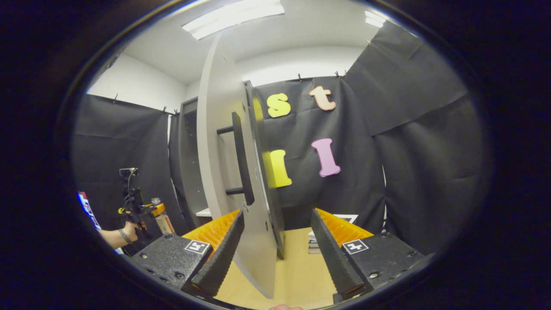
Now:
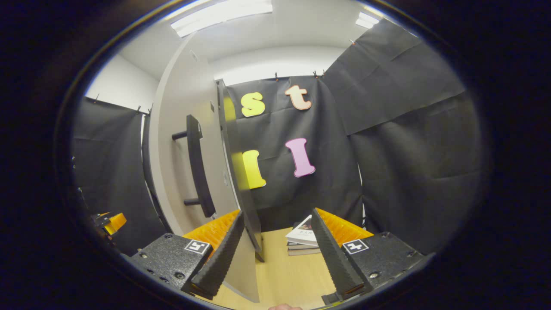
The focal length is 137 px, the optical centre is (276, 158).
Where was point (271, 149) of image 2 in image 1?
[298, 149]
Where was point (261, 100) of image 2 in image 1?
[286, 100]
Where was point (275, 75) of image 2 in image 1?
[298, 76]
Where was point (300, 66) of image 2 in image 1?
[322, 67]
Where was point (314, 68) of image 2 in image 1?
[335, 69]
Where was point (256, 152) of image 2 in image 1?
[283, 152]
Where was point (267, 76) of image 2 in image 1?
[290, 77]
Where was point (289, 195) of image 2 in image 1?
[314, 195]
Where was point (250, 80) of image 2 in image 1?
[274, 81]
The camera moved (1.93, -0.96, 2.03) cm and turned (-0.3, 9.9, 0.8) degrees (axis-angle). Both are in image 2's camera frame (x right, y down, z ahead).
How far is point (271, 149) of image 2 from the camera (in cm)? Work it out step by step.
Same point in image 1: (298, 149)
Lens distortion: small
With the camera's turn undone = (298, 149) rotated by (0.3, -9.9, -0.8) degrees = (274, 148)
Disparity in x = 274 - 271 = 3 px, too small to triangulate
Depth: about 93.6 cm
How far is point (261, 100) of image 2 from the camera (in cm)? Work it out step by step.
Same point in image 1: (286, 100)
Lens distortion: too large to triangulate
Depth: about 98.9 cm
